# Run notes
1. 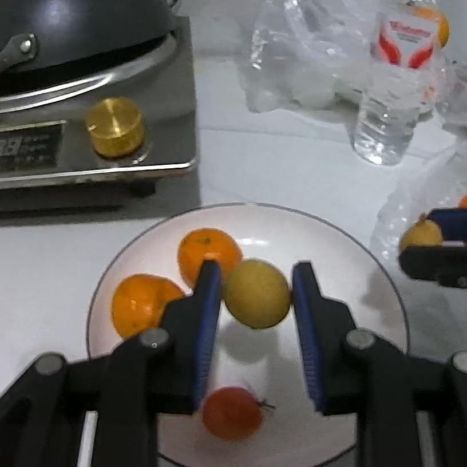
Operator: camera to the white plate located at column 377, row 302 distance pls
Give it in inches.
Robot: 7.7 inches
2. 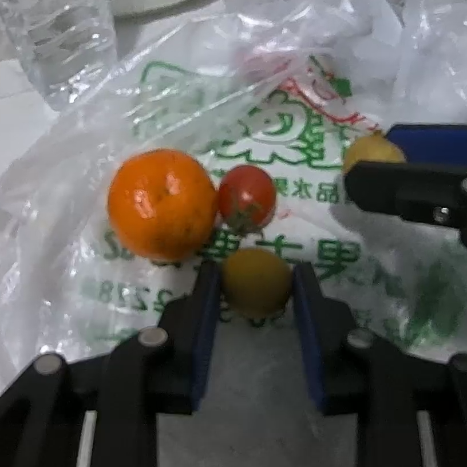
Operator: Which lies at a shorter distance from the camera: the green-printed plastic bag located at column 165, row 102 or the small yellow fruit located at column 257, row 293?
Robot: the small yellow fruit
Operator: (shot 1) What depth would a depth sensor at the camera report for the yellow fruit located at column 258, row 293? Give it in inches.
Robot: 4.5 inches
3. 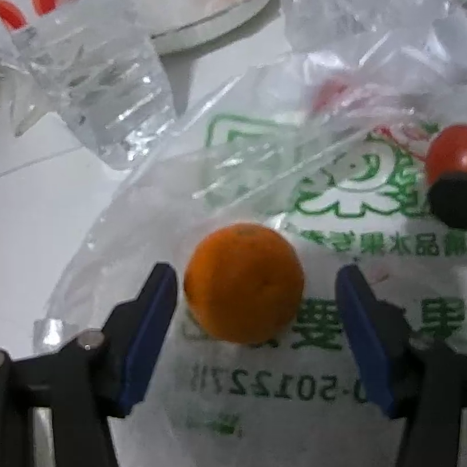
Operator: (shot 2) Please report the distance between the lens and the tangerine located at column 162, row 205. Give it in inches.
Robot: 4.8 inches
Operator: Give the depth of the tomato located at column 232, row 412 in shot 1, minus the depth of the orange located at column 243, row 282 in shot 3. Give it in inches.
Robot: 1.0 inches
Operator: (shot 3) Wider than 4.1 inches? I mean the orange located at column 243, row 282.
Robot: no
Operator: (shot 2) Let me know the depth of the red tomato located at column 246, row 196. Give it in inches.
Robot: 5.5 inches
